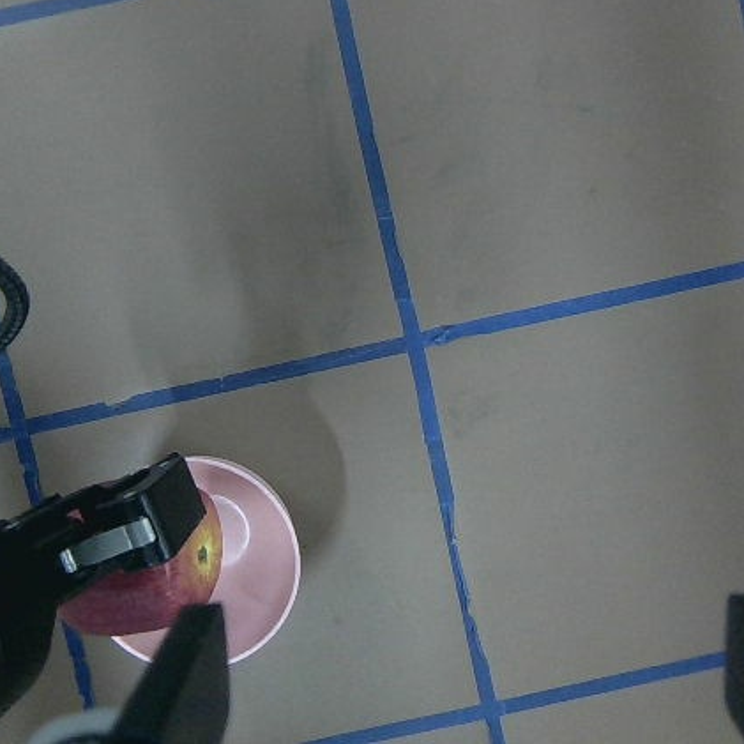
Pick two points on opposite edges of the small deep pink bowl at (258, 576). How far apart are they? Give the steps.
Real size ≈ 10.2 cm
Edges: (236, 463), (266, 642)
Size in the image = √((266 - 236)² + (642 - 463)²) = 181 px
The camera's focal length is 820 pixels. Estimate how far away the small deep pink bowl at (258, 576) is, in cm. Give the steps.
Depth = focal length × real size / size in the image = 820 × 10.2 / 181 = 46.2 cm
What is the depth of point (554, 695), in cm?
51.4
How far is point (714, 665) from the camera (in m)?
0.514
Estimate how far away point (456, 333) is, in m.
0.493
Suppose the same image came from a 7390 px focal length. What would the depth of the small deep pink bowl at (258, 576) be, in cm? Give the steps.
Depth = focal length × real size / size in the image = 7390 × 10.2 / 181 = 416.5 cm
